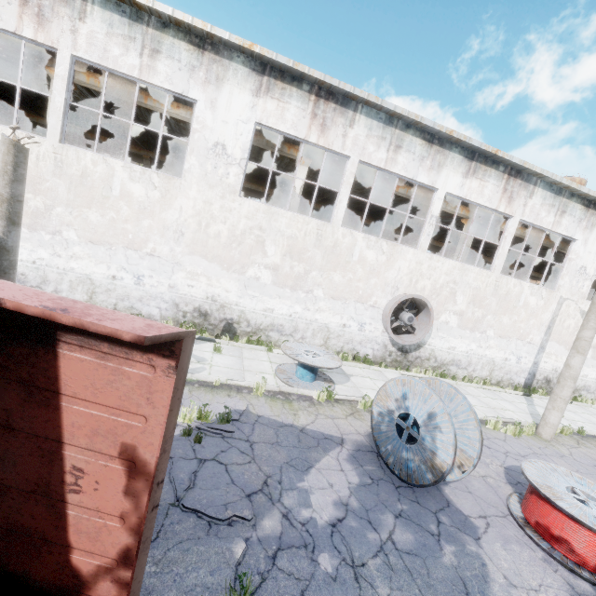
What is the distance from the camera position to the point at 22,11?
8.65 meters

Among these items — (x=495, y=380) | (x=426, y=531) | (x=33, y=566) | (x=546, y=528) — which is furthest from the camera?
(x=495, y=380)

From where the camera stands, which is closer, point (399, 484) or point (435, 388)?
point (399, 484)

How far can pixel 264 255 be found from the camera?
37.7 feet

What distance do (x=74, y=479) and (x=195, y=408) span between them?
3714mm

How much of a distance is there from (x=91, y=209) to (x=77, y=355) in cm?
980

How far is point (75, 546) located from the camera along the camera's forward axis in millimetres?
2646

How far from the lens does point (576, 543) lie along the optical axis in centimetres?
514

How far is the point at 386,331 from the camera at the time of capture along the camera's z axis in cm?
1327

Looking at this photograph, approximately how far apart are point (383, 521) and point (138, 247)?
1054cm

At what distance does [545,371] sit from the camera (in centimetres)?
1577

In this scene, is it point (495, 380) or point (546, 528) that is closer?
point (546, 528)

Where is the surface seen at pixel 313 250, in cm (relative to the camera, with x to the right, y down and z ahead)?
(61, -191, 1185)

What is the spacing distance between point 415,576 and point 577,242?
17162mm

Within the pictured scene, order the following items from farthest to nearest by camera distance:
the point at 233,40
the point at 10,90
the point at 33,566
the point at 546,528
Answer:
the point at 10,90
the point at 233,40
the point at 546,528
the point at 33,566

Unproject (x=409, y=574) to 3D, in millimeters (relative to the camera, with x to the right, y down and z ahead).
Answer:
(1578, 3916, 4227)

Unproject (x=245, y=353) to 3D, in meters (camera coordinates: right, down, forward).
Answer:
(-1.91, 2.01, 10.80)

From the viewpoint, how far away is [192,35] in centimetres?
962

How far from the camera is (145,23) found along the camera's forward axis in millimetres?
9305

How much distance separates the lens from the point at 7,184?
5.51 m

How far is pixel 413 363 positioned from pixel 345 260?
6.02 meters

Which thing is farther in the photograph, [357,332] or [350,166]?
[357,332]

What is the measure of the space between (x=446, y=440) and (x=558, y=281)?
1449cm
